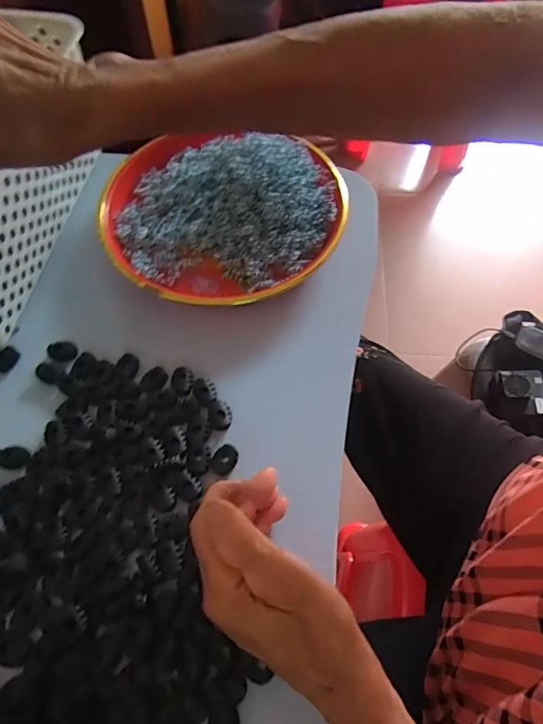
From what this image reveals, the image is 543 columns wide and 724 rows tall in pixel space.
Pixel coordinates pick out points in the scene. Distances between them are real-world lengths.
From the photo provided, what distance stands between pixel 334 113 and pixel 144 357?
0.223m

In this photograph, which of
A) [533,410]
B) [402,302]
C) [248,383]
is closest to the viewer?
[248,383]

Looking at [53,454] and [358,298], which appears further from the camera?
[358,298]

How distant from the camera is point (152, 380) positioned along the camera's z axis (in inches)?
14.23

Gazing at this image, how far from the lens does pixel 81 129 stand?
0.242 metres

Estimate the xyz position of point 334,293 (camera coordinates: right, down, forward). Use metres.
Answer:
(0.053, -0.059, 0.395)

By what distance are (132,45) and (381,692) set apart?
160.6 centimetres

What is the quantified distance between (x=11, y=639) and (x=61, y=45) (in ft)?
1.594

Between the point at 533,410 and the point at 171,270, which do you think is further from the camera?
the point at 533,410

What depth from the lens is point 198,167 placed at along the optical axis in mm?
439

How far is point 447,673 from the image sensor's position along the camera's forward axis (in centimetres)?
33.2

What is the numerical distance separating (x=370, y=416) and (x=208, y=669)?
358 millimetres

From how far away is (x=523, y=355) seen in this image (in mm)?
776

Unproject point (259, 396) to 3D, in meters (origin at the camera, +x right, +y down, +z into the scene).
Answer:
(-0.009, 0.028, 0.370)

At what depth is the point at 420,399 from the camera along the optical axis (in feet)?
1.804

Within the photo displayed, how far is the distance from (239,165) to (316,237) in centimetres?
9.8

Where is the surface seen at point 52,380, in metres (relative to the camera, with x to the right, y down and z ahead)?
(-0.173, 0.014, 0.367)

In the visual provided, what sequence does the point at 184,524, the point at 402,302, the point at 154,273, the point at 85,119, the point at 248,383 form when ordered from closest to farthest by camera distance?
1. the point at 85,119
2. the point at 184,524
3. the point at 248,383
4. the point at 154,273
5. the point at 402,302

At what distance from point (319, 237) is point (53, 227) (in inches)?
9.46

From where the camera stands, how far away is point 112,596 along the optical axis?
279 millimetres

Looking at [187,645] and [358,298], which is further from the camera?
[358,298]

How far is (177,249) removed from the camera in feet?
1.375

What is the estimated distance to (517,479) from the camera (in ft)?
1.390
